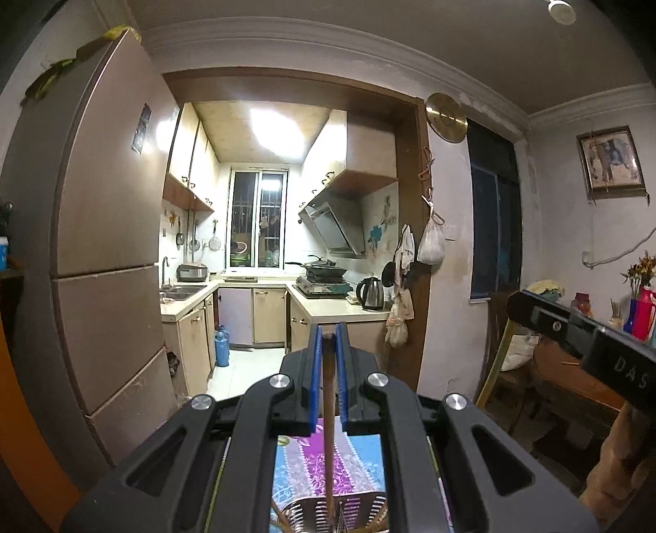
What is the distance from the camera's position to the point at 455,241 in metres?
1.322

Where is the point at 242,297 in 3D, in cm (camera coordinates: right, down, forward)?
(-95.9, 28.5, 265.3)

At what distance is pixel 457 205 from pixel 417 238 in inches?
13.38

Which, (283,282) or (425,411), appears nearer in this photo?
(425,411)

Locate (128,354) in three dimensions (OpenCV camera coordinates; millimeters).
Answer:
(-631, 263, 571)

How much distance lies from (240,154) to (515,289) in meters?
3.191

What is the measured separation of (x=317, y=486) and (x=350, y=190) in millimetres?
1880

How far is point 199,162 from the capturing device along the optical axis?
6.352ft

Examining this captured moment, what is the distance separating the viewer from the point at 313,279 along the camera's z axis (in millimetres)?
2169

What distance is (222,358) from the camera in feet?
7.391

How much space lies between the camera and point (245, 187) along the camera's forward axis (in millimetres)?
3093

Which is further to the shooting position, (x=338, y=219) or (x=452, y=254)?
(x=338, y=219)

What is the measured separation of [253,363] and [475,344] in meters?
2.056

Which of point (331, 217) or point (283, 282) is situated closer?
point (331, 217)

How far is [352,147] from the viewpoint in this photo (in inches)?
55.84

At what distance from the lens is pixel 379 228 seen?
1839 mm

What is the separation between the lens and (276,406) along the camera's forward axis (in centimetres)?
7.1
